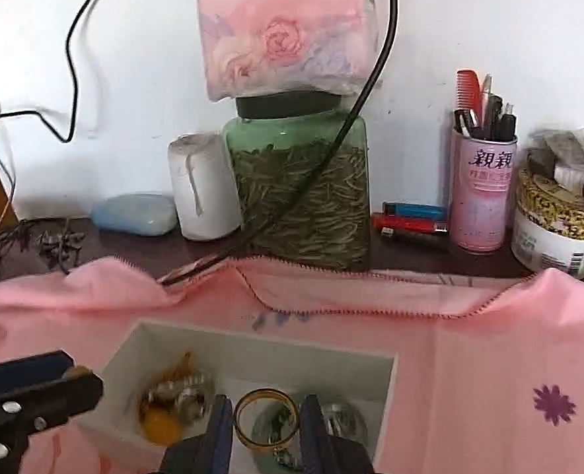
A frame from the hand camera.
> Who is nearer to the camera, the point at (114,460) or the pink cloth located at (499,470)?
pink cloth located at (499,470)
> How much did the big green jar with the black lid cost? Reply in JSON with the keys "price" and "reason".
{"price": null, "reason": "The photo doesn't show what the jar cost."}
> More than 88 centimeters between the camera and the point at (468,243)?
No.
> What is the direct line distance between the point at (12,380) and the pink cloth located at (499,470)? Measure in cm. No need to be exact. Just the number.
27
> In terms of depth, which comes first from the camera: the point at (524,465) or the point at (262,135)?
point at (524,465)
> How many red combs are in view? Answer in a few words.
One red comb.
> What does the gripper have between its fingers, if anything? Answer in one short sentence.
The gripper is holding a gold-coloured ring.
